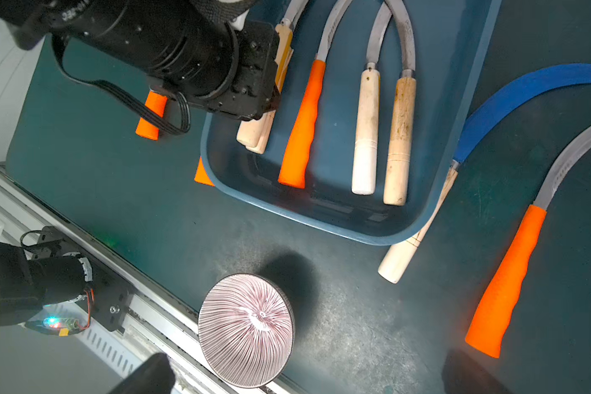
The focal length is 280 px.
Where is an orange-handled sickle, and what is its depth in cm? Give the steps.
Position in the image: (296, 154)
Edge pixels: (291, 185), (313, 61)
Span in pixels = √((313 − 291)² + (185 − 61)²) = 126 px
Real span ≈ 14.2 cm
Distance from the camera = focal length × real span / span in pixels = 280 × 14.2 / 126 = 31.6 cm
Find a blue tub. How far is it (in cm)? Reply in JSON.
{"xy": [452, 1], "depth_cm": 31.0}
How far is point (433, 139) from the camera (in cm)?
30.3
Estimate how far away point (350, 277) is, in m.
0.332
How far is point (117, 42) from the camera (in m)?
0.135
